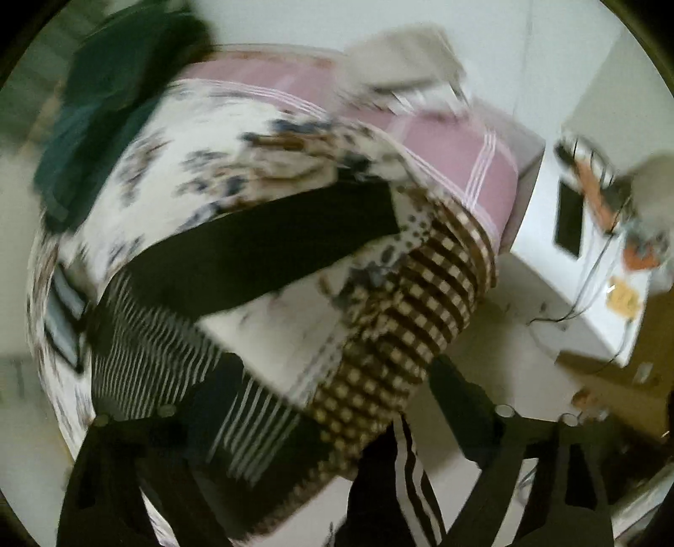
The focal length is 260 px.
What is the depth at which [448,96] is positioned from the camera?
0.380 m

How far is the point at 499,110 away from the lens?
41.4 centimetres

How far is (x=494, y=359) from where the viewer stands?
29.82 inches

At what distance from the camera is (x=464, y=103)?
1.239 feet

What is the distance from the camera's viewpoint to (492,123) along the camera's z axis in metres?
0.415

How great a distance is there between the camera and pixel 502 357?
0.752 m
